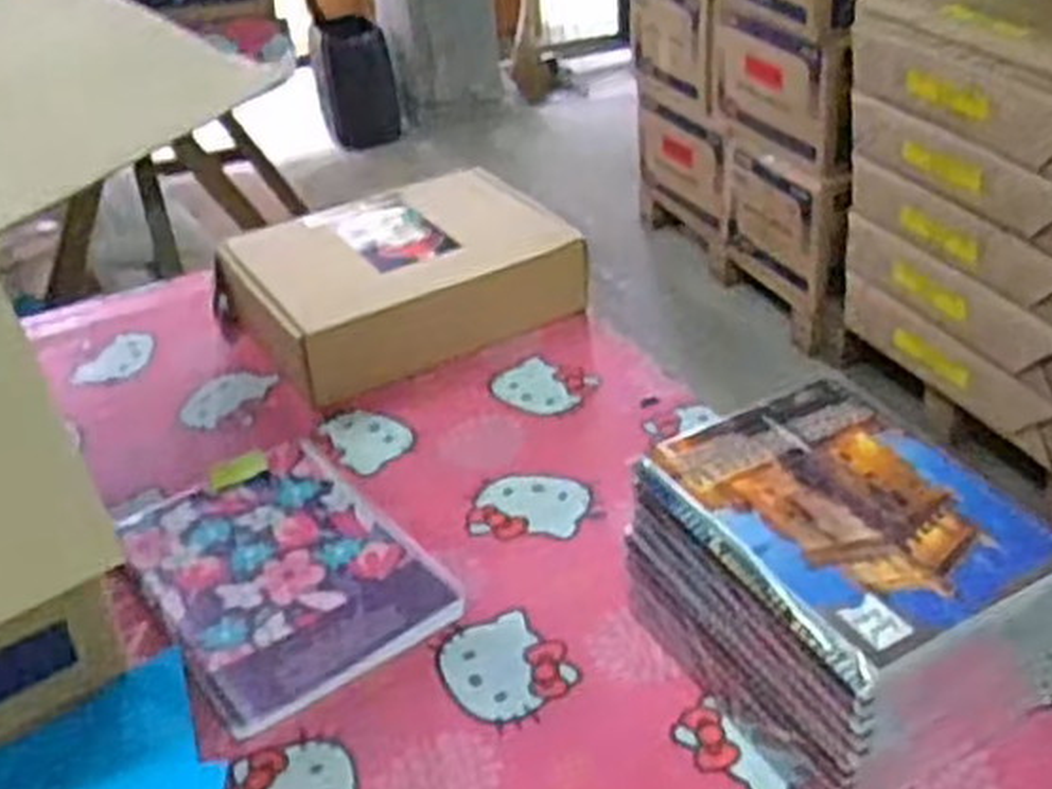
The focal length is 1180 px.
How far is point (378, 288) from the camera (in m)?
1.008
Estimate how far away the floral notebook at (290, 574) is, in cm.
77.8
